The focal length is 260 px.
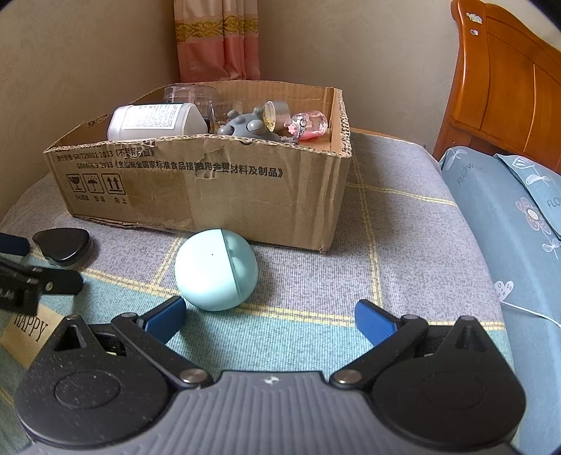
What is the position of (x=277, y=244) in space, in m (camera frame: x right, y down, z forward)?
(0.005, 0.003, 0.187)

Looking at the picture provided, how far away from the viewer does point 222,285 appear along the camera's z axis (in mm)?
138

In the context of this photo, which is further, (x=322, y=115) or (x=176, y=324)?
(x=322, y=115)

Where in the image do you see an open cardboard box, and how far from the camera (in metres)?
(210, 195), 0.158 metres

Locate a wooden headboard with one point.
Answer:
(508, 87)

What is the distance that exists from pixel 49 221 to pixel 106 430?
0.272 m

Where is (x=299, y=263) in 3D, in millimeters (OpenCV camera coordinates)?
(19, 16, 176)

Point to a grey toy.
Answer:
(245, 127)

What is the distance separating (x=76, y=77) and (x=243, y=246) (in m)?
0.492

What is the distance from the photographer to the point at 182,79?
62.7 cm

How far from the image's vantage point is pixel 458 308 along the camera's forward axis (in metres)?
0.146

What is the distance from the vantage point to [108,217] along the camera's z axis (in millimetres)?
196

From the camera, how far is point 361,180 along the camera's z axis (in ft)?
0.849

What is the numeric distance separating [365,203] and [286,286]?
0.119m

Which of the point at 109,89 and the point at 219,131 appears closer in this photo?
the point at 219,131

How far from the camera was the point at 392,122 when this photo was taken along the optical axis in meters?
0.873

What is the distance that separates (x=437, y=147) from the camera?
774 millimetres

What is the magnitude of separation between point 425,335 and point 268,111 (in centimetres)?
28.0

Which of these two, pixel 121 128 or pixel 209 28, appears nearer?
pixel 121 128

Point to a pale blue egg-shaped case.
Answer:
(215, 269)

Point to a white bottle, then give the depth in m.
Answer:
(154,120), 0.189 m

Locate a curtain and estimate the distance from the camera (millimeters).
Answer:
[217,42], 521 millimeters

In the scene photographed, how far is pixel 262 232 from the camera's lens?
0.173 meters
